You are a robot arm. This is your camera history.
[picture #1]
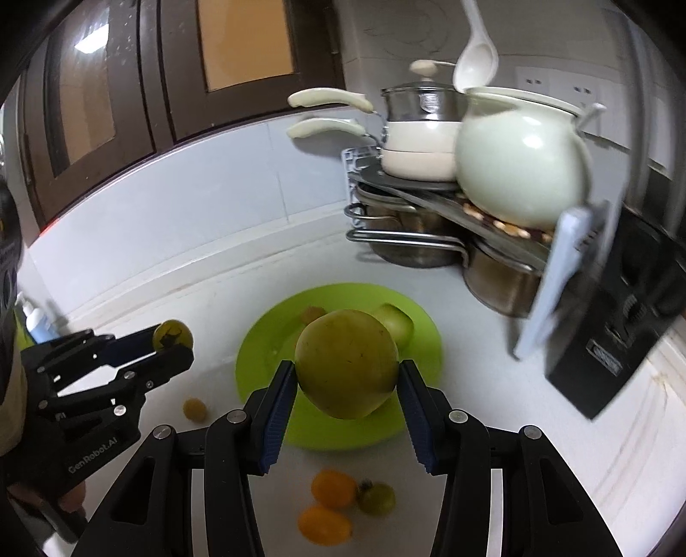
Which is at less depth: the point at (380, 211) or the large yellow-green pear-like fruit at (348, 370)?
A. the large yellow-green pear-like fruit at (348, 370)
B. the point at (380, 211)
A
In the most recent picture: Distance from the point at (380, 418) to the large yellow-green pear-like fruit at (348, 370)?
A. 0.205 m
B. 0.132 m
B
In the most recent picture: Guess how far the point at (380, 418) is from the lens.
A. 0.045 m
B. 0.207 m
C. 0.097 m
B
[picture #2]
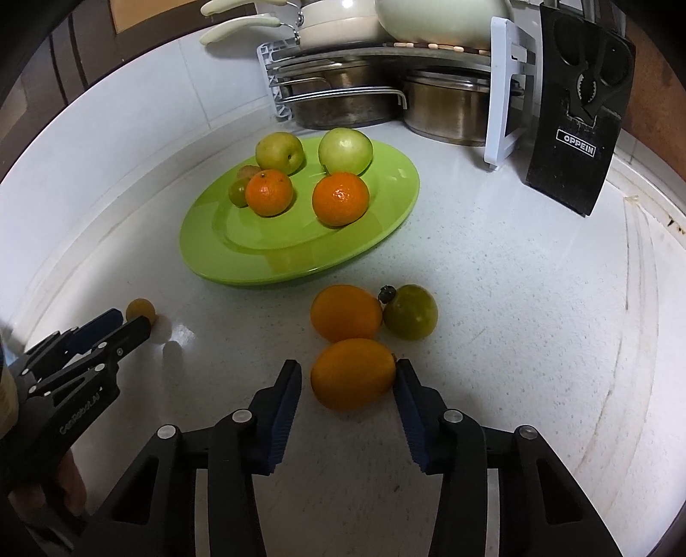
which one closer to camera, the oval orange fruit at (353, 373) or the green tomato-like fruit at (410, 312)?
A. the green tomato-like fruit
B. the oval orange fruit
B
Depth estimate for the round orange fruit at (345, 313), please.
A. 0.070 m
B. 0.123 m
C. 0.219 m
B
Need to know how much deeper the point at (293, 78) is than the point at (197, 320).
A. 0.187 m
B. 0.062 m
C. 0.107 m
C
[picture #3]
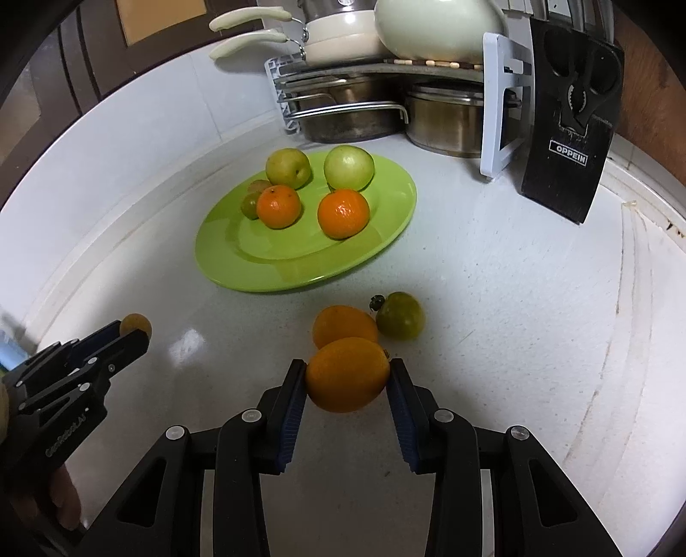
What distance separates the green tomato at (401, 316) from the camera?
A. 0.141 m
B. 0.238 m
A
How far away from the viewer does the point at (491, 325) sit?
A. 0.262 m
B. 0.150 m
B
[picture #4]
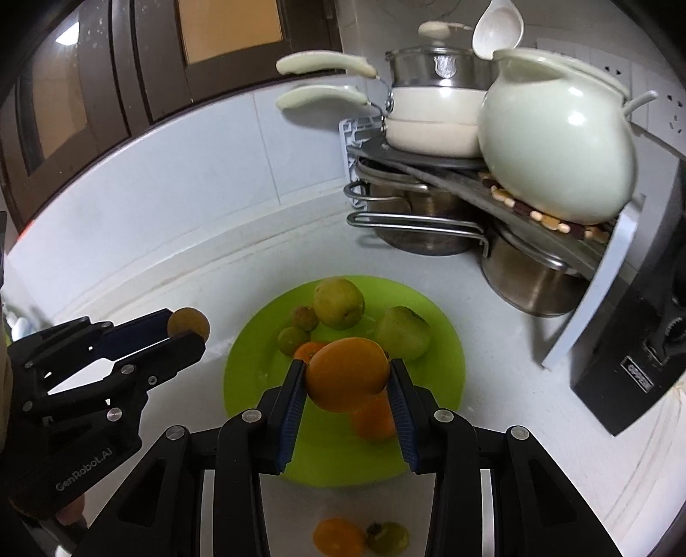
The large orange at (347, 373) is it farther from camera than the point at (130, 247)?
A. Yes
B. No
B
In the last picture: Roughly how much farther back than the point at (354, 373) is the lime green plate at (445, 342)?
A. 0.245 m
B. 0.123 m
B
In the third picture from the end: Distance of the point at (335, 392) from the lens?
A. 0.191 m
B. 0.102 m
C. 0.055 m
B
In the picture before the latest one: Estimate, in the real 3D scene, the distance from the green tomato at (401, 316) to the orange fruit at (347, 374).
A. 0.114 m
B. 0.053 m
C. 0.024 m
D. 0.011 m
B
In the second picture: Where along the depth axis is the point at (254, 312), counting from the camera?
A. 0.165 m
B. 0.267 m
A
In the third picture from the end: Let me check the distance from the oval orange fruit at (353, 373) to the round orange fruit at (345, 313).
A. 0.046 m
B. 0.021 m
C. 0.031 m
C
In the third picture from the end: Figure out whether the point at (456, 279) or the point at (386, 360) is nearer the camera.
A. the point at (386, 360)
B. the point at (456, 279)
A
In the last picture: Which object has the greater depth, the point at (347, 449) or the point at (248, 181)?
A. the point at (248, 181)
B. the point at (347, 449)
A
